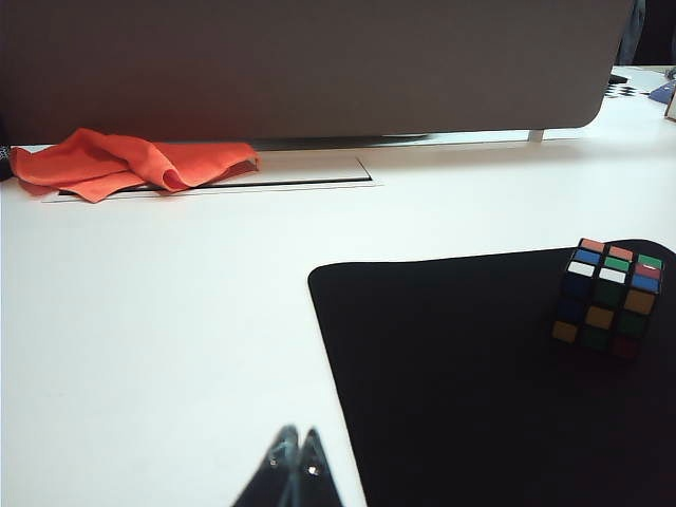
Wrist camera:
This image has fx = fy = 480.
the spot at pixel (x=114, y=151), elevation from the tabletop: 2.8 cm.
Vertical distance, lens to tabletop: 23.2 cm.
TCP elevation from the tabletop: 15.1 cm.
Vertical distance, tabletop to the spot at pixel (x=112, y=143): 3.5 cm.
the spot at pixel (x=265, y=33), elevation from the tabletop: 16.3 cm.
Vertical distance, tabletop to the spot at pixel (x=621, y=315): 4.0 cm.
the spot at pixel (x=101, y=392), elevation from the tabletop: 0.0 cm.
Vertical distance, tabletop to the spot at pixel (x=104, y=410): 0.0 cm.
